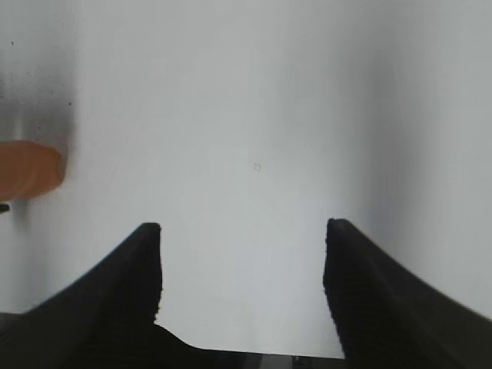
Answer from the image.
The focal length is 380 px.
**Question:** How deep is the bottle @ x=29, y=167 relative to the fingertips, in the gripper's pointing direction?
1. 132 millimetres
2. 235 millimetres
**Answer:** 2. 235 millimetres

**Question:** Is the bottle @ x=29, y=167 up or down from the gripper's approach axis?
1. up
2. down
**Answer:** 2. down

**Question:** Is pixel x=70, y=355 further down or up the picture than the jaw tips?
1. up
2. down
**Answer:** 2. down

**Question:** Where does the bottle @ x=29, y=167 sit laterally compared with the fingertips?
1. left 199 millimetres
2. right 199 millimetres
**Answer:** 1. left 199 millimetres

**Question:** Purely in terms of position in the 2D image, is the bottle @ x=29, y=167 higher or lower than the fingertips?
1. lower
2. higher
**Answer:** 2. higher

